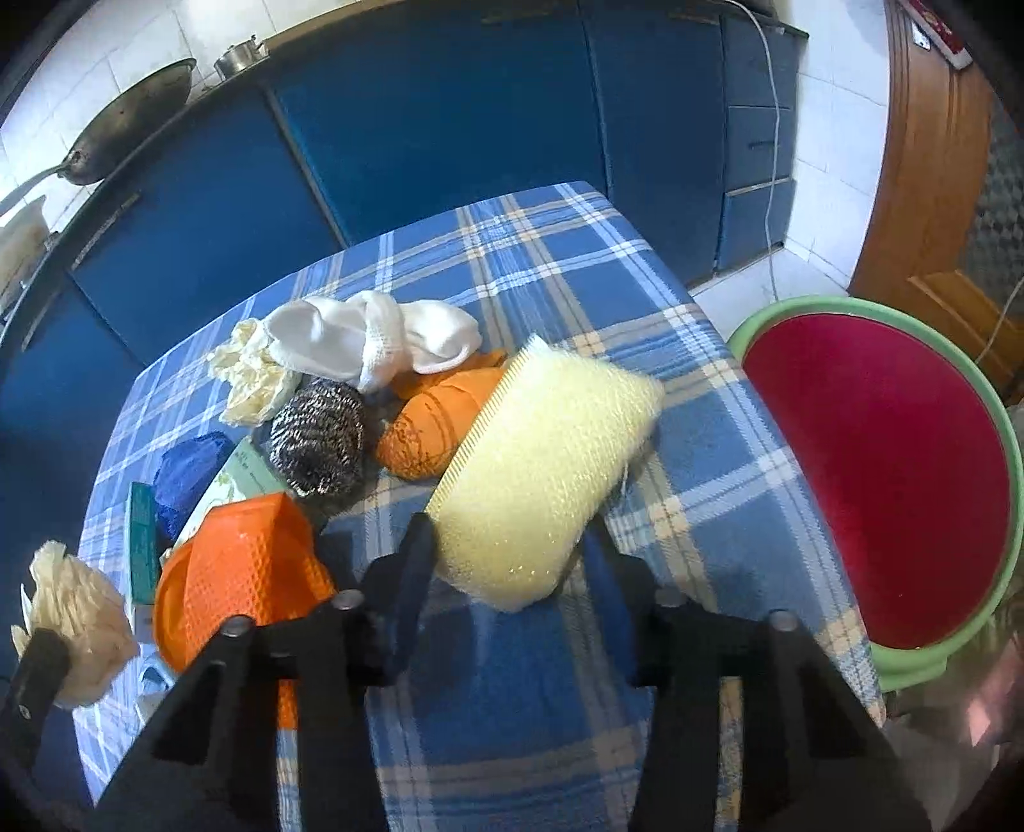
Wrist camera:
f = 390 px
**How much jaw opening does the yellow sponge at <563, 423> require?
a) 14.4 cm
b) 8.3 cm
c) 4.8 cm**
c) 4.8 cm

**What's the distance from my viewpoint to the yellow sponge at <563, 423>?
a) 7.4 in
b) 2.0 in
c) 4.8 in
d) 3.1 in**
c) 4.8 in

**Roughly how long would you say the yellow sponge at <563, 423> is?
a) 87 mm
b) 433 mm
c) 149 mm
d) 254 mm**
a) 87 mm

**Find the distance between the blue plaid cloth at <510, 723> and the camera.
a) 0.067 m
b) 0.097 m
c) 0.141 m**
b) 0.097 m

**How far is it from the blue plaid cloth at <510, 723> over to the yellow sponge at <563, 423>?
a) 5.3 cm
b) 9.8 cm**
b) 9.8 cm

